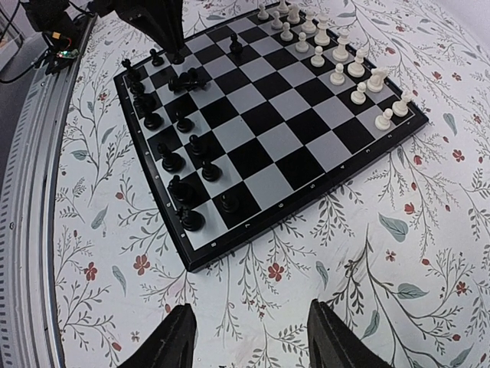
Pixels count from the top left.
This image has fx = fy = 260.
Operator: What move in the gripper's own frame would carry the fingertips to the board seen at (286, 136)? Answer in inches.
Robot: Right by 1.5 inches, up by 1.0 inches, forward by 6.7 inches
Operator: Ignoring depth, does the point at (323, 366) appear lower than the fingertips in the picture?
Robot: Yes
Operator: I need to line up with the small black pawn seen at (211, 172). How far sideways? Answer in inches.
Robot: Left by 1.2 inches
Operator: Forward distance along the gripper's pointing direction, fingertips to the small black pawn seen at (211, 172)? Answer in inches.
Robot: 5.7 inches
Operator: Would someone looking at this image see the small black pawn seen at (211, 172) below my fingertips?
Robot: No
